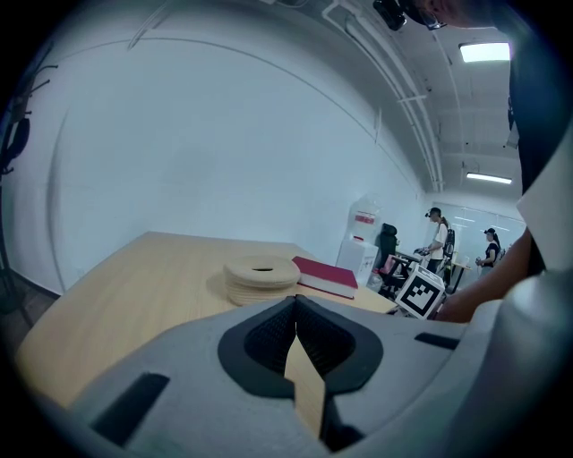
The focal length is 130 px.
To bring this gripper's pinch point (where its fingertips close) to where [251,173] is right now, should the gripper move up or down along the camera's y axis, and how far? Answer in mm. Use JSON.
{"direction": "up", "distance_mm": 410}

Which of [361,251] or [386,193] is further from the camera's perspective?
[386,193]

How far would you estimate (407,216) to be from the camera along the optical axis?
2.311 meters

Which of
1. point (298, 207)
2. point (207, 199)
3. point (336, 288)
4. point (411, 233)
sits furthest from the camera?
point (411, 233)

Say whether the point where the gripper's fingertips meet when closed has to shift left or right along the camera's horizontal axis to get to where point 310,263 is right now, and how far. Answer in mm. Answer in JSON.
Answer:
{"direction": "right", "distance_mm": 84}

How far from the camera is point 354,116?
44.14 inches

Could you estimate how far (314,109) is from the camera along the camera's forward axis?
2.950 feet

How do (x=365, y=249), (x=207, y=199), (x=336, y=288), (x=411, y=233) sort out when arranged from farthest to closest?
(x=411, y=233) > (x=365, y=249) > (x=207, y=199) > (x=336, y=288)

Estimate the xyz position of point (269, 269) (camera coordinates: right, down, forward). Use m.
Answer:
(-0.060, 0.121, 0.386)

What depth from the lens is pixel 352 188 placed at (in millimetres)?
1282

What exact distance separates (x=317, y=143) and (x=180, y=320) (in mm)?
1270

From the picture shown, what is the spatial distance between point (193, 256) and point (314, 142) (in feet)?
3.672

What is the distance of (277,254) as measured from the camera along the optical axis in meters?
0.747

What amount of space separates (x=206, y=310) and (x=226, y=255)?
0.346 metres

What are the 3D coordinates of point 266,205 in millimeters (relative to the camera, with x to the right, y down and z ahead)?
(-157, -162, 909)

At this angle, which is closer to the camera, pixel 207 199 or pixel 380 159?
pixel 207 199

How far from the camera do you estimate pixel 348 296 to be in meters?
0.429

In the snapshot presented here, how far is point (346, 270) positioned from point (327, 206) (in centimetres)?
72.4

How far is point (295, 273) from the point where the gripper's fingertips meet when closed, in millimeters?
273

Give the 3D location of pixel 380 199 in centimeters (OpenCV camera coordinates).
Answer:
(95.5, -30.3, 124.1)

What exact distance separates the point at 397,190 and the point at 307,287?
235.6 centimetres

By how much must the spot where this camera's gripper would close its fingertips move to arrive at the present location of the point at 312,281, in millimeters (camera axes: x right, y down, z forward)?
(76, 136, 354)

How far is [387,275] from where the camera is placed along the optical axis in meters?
1.502

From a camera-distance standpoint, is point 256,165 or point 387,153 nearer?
point 256,165

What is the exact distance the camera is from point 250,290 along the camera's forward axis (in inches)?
11.79

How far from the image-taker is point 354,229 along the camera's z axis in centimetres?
130.5

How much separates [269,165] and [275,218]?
37.4 centimetres
